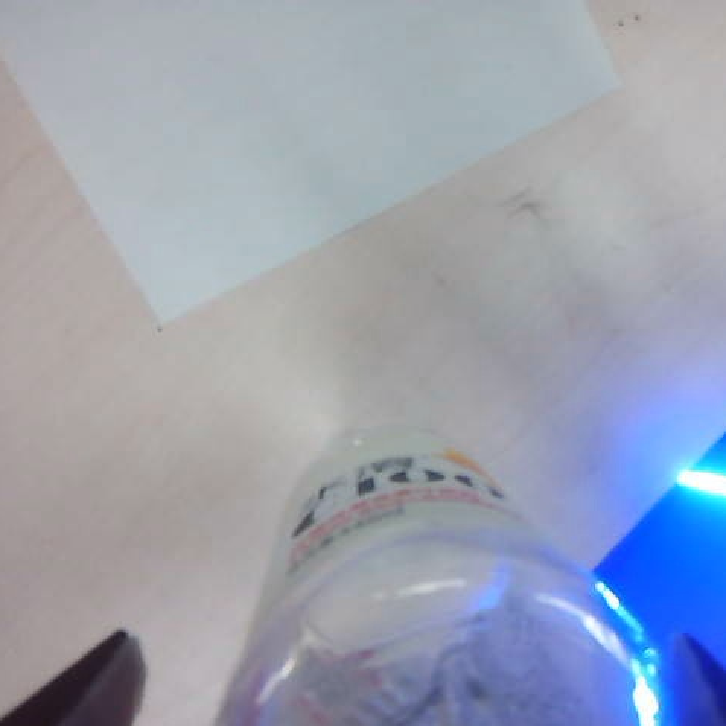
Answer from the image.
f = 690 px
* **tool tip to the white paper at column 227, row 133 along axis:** 205 mm
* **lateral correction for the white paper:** Left
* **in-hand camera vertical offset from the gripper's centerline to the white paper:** Up 30 mm
